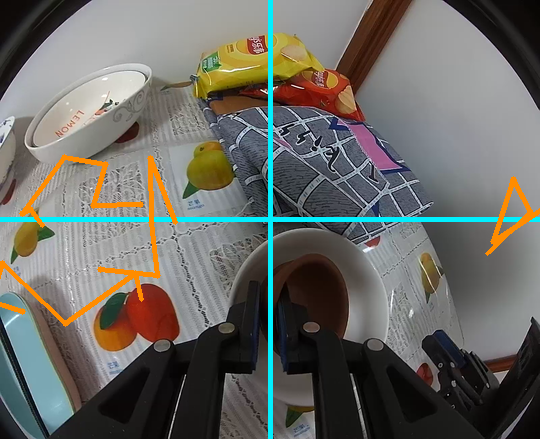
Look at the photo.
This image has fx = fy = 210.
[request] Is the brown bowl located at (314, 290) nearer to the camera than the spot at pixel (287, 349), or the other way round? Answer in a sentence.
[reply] Looking at the spot at pixel (287, 349) and the brown bowl located at (314, 290), what sits nearer the lens is the spot at pixel (287, 349).
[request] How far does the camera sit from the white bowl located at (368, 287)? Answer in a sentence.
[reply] The estimated depth of the white bowl located at (368, 287) from the camera is 148 mm.
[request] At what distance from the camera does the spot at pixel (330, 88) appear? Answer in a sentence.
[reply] The range from the camera to the spot at pixel (330, 88) is 261 mm.
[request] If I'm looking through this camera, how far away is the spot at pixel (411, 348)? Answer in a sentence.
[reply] In this image, the depth of the spot at pixel (411, 348) is roughly 189 mm.
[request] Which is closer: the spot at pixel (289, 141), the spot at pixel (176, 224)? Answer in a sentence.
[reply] Of the spot at pixel (176, 224) and the spot at pixel (289, 141), the one nearer the lens is the spot at pixel (176, 224).
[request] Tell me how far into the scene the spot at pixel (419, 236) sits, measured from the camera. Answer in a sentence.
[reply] The spot at pixel (419, 236) lies at roughly 269 mm from the camera.
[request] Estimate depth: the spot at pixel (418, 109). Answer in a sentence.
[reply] Looking through the camera, the spot at pixel (418, 109) is about 295 mm away.
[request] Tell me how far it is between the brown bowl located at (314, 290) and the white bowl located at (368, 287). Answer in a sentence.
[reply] The brown bowl located at (314, 290) and the white bowl located at (368, 287) are 50 mm apart.
